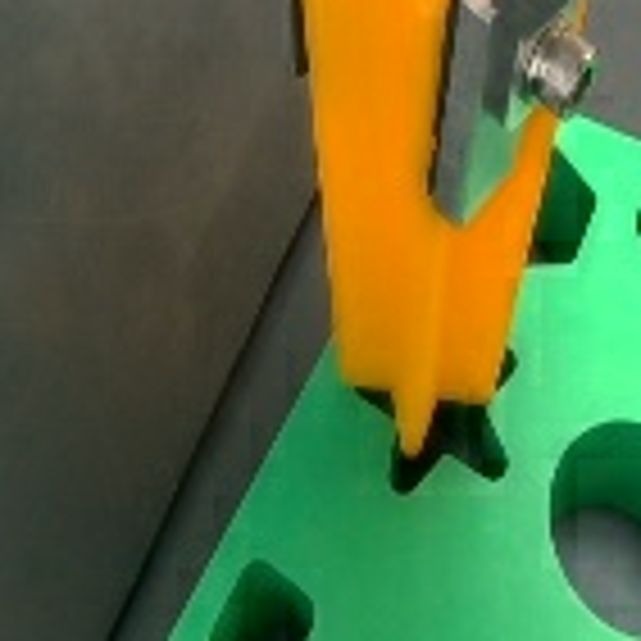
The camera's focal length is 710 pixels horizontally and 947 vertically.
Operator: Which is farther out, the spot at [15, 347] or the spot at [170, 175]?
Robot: the spot at [170, 175]
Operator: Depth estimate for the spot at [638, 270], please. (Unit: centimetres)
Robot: about 25.7cm
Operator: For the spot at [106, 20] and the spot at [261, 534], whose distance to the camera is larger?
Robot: the spot at [106, 20]
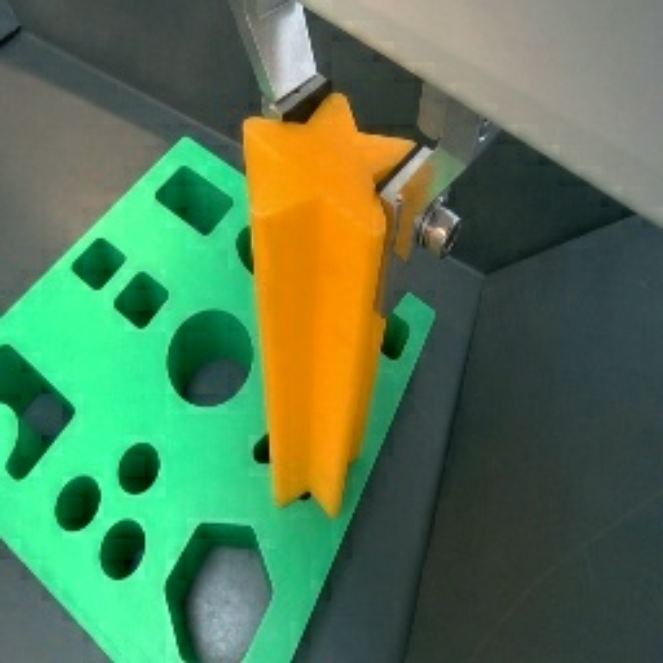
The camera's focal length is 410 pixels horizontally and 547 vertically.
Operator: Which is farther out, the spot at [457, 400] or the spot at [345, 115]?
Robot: the spot at [457, 400]
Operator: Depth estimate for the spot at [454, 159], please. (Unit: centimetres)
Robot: about 10.1cm
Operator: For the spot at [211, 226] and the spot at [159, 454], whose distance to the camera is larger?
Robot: the spot at [211, 226]
